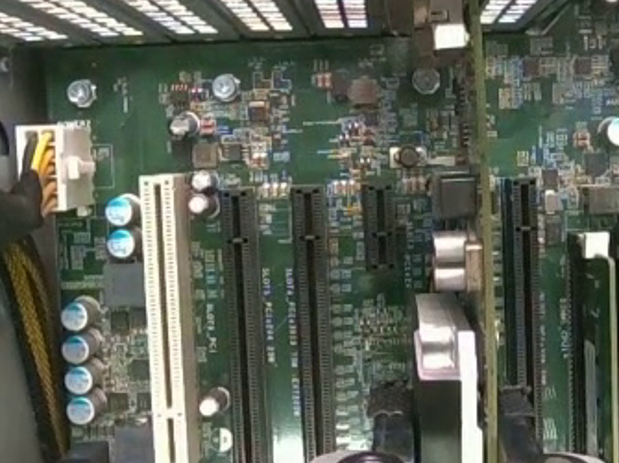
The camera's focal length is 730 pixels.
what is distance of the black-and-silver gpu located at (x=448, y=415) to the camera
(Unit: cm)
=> Looks like 13.5 centimeters.
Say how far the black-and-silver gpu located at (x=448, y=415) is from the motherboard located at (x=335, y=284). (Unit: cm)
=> That's roughly 8.6 centimeters.
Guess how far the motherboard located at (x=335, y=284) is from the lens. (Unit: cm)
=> It's 21.7 centimeters away.
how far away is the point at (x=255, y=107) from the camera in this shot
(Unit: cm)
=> The depth is 21.5 centimeters.
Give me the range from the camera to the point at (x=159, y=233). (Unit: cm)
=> Around 20.8 centimeters.
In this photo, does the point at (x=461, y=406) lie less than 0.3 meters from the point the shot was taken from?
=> yes
